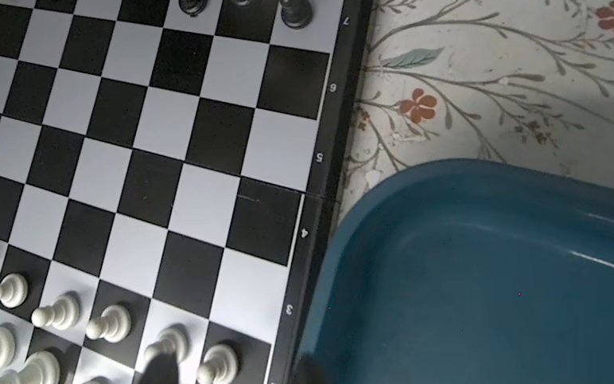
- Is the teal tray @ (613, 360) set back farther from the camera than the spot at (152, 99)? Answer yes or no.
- No
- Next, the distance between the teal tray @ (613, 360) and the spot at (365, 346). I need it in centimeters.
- 9 centimeters
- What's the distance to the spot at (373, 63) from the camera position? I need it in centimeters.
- 27 centimeters
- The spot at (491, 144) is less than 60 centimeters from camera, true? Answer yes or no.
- Yes
